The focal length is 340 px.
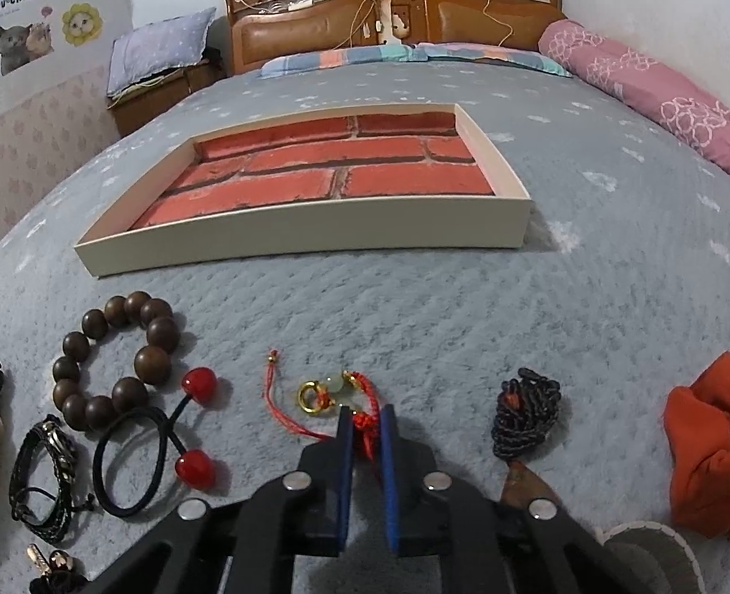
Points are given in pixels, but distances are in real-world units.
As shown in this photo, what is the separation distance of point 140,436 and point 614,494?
0.200 metres

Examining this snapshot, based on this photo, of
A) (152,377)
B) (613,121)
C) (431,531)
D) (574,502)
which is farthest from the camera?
(613,121)

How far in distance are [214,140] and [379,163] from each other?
23.0 cm

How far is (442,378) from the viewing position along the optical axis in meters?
0.135

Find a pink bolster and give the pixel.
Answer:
(699,116)

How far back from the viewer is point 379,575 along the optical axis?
0.082m

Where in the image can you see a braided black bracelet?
(44,478)

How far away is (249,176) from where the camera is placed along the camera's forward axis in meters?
0.305

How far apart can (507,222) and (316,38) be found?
68.71 inches

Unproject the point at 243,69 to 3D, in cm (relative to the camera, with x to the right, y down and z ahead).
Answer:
(-64.2, -123.0, 146.4)

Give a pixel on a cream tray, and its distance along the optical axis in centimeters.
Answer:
(308, 227), 18.9 centimeters

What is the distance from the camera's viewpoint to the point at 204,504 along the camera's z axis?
0.058m

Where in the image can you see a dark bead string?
(526, 417)

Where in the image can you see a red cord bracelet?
(364,431)

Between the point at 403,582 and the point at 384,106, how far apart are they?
404 mm

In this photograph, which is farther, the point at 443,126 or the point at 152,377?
the point at 443,126

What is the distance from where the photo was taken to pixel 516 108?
47.3cm

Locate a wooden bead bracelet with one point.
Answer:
[113, 361]

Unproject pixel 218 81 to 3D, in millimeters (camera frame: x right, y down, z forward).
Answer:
(-734, -1111, 1383)

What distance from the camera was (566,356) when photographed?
134 mm

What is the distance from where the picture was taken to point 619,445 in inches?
3.92

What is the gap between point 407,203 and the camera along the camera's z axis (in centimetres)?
17.5

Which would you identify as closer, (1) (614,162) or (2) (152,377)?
(2) (152,377)
